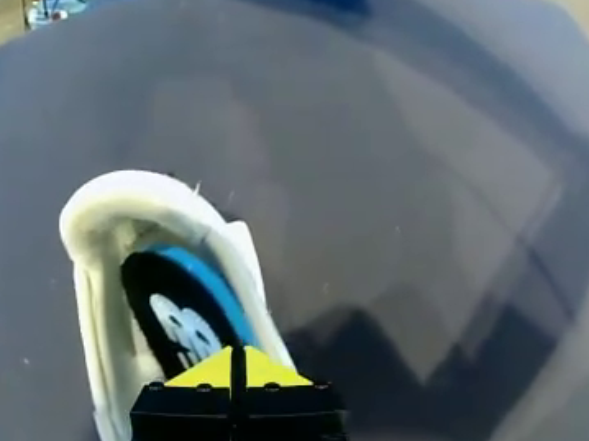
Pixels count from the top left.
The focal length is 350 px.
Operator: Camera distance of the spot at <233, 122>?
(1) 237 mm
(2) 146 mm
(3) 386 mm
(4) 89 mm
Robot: (1) 237 mm
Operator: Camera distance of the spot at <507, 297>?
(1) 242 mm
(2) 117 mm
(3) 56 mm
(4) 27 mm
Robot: (1) 242 mm
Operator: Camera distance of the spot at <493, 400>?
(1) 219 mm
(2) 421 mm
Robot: (1) 219 mm
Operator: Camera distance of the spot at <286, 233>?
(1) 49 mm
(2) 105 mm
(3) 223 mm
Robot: (3) 223 mm
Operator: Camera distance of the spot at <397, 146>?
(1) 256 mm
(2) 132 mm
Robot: (1) 256 mm
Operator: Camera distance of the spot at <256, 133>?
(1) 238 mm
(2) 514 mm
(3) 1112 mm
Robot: (1) 238 mm
